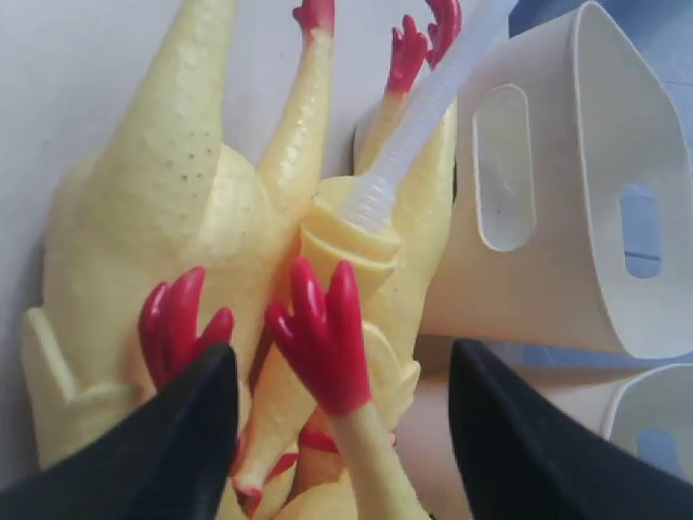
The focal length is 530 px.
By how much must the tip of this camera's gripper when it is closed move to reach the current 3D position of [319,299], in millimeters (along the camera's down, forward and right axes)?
(-16, 20, -6)

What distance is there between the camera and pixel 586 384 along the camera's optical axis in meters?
0.245

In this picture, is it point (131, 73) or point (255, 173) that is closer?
point (255, 173)

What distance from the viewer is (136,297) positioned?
152 mm

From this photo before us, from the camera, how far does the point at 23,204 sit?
0.198 meters

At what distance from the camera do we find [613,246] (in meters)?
0.439

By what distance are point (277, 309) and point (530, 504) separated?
0.085 m

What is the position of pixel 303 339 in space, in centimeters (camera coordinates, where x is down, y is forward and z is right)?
(2.6, 13.8, -1.1)

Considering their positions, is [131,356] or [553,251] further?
[553,251]

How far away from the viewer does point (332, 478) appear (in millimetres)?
231

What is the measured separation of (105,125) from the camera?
22.5 centimetres

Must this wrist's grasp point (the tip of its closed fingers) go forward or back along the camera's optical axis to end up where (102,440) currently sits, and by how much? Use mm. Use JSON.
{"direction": "back", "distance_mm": 41}

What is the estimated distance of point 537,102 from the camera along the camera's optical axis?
0.243m

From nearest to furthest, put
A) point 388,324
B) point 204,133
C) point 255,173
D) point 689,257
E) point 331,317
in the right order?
point 331,317 < point 204,133 < point 255,173 < point 388,324 < point 689,257

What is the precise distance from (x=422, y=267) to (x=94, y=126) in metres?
0.149

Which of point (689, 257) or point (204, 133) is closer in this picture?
point (204, 133)

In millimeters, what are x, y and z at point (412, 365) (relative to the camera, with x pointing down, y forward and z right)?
(56, 234, 29)

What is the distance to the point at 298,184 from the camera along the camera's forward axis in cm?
20.7

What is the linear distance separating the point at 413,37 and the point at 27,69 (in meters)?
0.191

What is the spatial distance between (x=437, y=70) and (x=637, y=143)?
0.984ft

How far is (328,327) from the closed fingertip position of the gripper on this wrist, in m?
0.019

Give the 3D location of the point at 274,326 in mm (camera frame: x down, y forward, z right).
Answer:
(24, 142, -19)

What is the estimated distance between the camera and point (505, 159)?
1.521 ft

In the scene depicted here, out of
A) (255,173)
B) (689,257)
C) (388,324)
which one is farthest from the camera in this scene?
(689,257)

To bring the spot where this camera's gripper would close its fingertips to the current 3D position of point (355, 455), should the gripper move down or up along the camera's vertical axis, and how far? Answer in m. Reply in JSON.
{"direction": "down", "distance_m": 0.026}

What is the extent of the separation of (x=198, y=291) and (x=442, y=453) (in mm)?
160

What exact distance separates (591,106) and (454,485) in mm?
275
